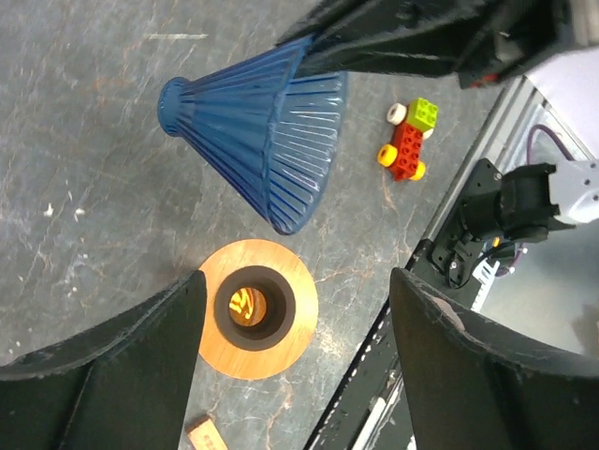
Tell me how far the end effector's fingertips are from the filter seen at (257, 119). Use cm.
6.3 cm
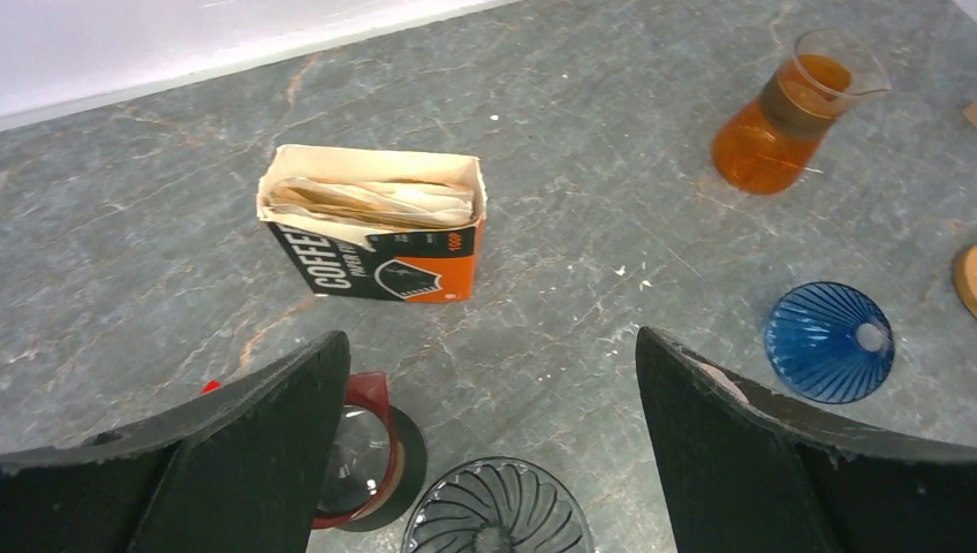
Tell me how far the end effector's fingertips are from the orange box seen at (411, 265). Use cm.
21.6 cm
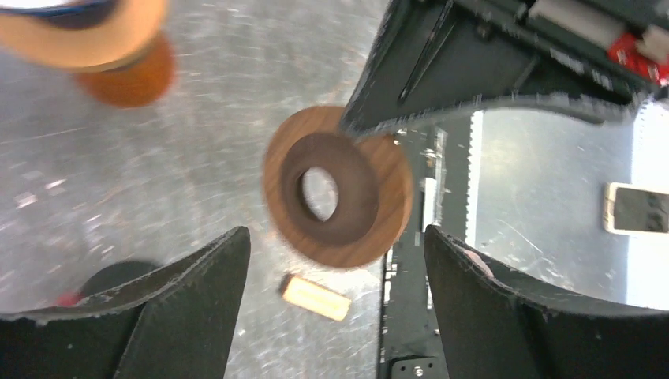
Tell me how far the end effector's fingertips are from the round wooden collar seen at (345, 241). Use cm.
5.0 cm
